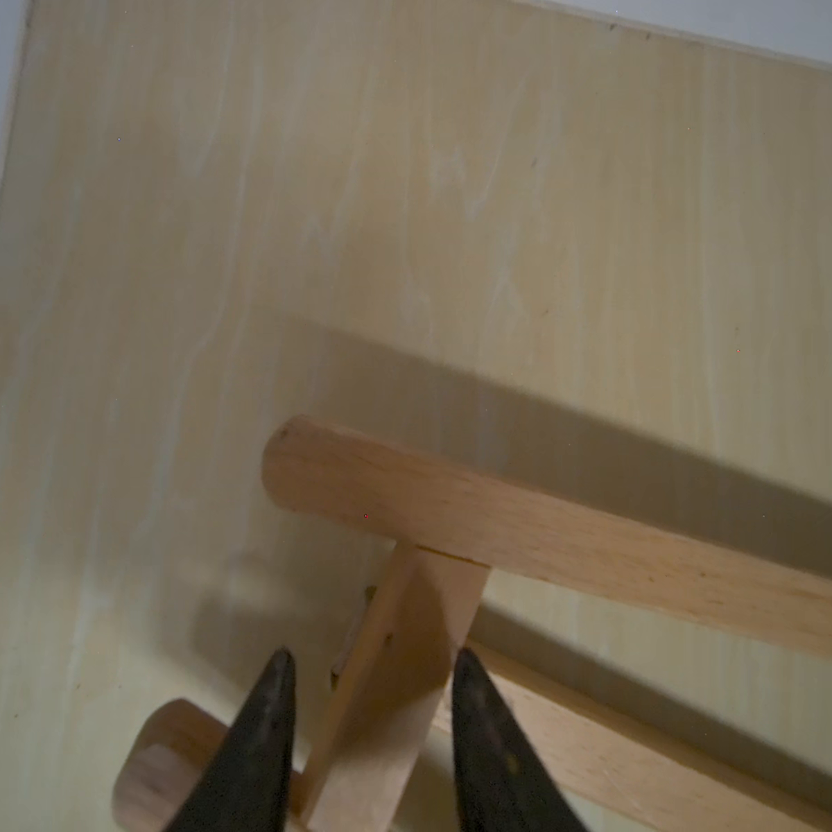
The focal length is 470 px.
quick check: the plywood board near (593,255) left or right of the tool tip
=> right
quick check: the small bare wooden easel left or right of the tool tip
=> right
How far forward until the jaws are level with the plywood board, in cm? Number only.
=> 8.2
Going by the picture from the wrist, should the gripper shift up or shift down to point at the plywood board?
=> up
